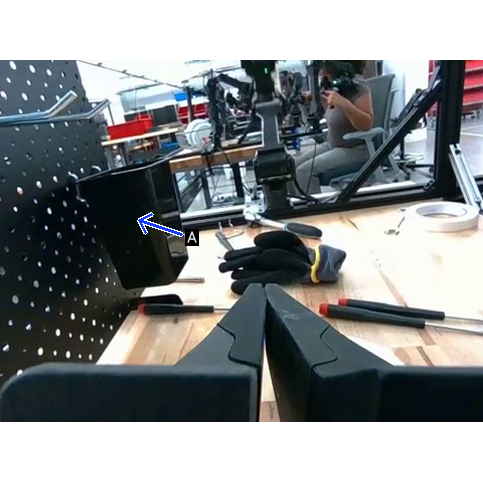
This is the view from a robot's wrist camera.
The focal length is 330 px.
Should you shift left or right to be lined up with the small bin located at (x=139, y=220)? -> Left.
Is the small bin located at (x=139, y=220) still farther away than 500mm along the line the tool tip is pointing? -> No.
